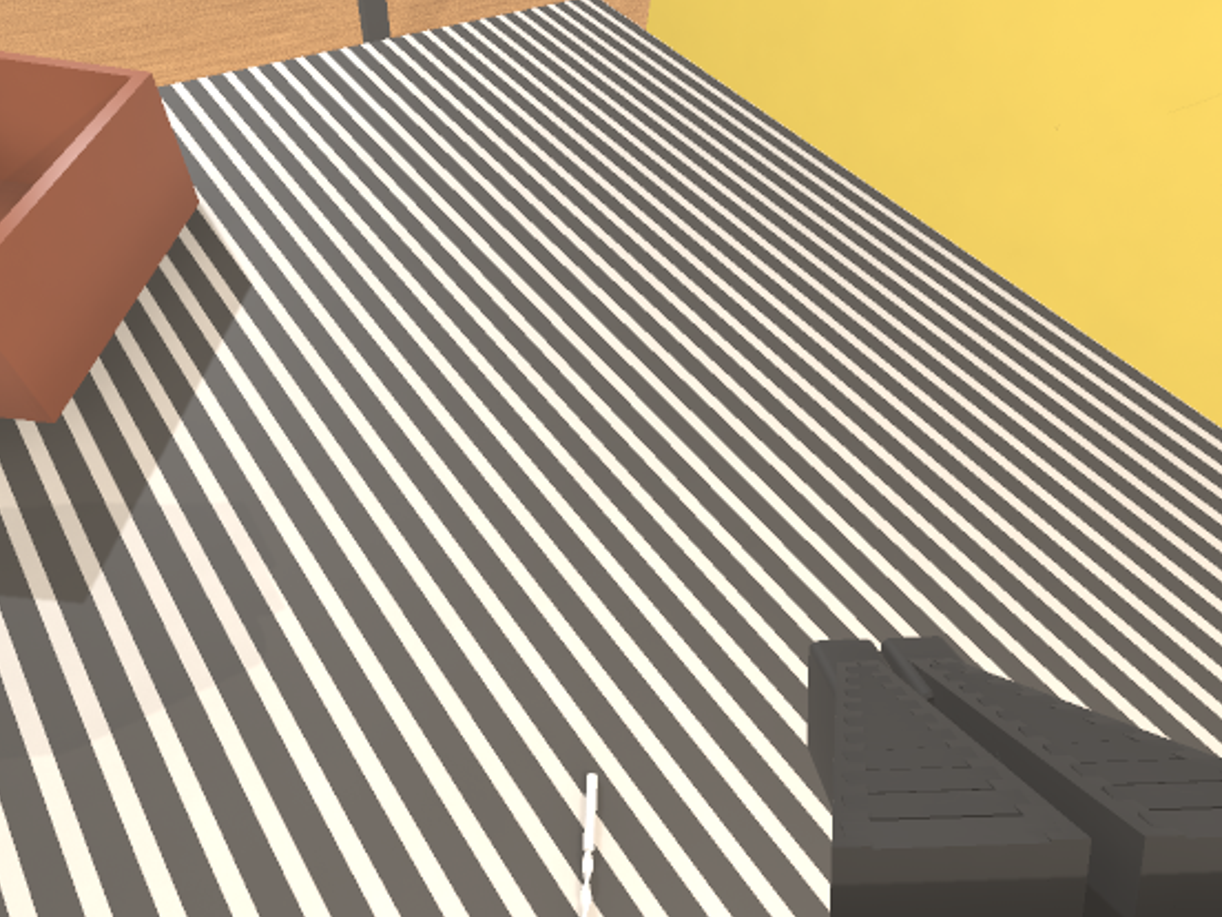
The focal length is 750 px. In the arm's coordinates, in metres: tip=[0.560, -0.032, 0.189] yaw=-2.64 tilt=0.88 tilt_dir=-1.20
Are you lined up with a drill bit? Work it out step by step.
Drill bit: pixel (587, 860)
Where the gripper would land, going straight down: (660, 886)
Offset right in the picture: about -0.026 m
Offset up in the picture: about 0.007 m
Picture right, in the arm's axes = (cos(yaw), sin(yaw)) = (cos(-2.64), sin(-2.64)) = (-0.877, -0.481)
Picture up, in the arm's axes = (-sin(yaw), cos(yaw)) = (0.481, -0.877)
Move = offset right * picture right + offset up * picture up = -0.026 * (-0.877, -0.481) + 0.007 * (0.481, -0.877) = (0.026, 0.006) m
Goal = tip + move = (0.560, -0.032) + (0.026, 0.006) = (0.586, -0.026) m
Length of the move = sqrt(0.026^2 + 0.006^2) = 0.027 m
Lined up (within 0.02 m)? 0.027 >= 0.02, so no
